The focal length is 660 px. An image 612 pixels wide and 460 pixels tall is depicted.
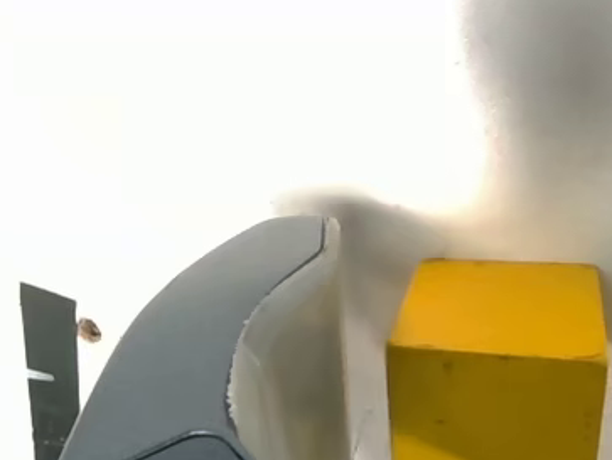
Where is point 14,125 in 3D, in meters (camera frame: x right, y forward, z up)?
(-0.078, 0.181, 0.028)

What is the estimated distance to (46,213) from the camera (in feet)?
0.62

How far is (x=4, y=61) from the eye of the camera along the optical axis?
0.573ft

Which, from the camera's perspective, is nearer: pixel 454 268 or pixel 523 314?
pixel 523 314

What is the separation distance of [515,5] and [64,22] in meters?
0.10

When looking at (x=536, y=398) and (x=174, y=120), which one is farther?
(x=174, y=120)

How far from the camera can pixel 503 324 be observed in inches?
4.94

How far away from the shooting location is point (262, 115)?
158 mm

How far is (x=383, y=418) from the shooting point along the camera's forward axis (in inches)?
7.09

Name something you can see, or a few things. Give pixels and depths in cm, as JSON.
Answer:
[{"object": "yellow cube", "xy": [499, 368], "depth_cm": 11.7}]

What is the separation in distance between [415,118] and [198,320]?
3.03 inches

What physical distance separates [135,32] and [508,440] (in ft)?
0.40

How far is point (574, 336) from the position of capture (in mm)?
119

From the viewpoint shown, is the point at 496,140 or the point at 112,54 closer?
the point at 496,140

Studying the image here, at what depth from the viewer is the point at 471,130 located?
14.3cm

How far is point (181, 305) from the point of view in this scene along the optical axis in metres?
0.10

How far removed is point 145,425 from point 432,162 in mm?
95

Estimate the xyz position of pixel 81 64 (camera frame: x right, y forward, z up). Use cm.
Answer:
(-5.5, 16.8, 4.0)
